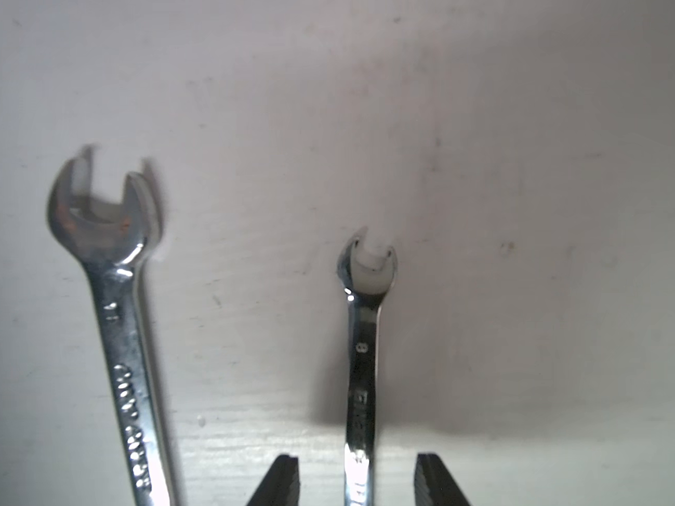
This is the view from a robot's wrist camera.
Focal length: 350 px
Q: How far are the thin wrench located at <362, 352> and the spot at pixel <484, 281> from each other? Roughly is fine.
A: They're about 0.04 meters apart.
Q: i need the depth for the spot at pixel <29, 271>
Roughly is fine.
A: Its depth is about 0.11 meters.
Q: I want to know how far the thin wrench located at <362, 352> is from the camera. Roughly is fine.
A: About 0.10 meters from the camera.
Q: Would you say the spot at pixel <495, 390> sits under 0.2 meters away from the camera?
A: yes
Q: In three-dimensional space, how far apart are the spot at pixel <23, 65> and the spot at pixel <105, 231>? Roughly is fine.
A: 0.05 meters
Q: Checking: how far is the spot at pixel <345, 44> from my camera right now? Roughly is fine.
A: Approximately 0.09 meters.
Q: How far into the scene is the spot at pixel <484, 281>, counting from the camera? Roughly is fine.
A: That's 0.10 meters.
Q: Please tell me the depth of the spot at pixel <23, 65> as seen from the camera. Roughly is fine.
A: 0.10 meters, roughly.
